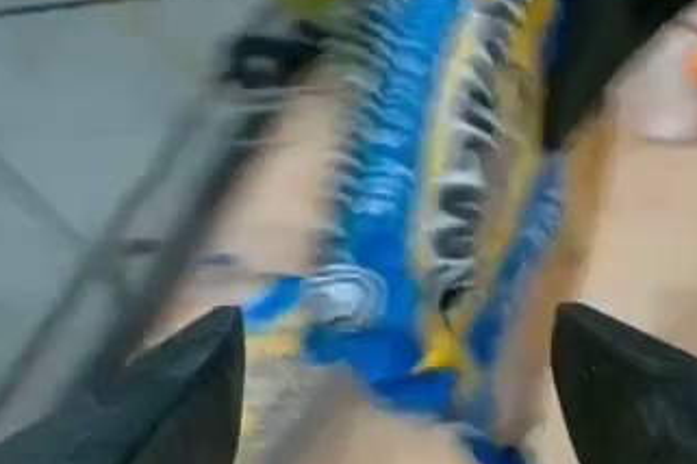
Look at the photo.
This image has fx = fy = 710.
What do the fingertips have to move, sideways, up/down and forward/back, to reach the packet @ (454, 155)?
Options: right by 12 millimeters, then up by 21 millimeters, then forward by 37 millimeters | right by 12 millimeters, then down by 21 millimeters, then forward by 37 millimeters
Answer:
right by 12 millimeters, then up by 21 millimeters, then forward by 37 millimeters
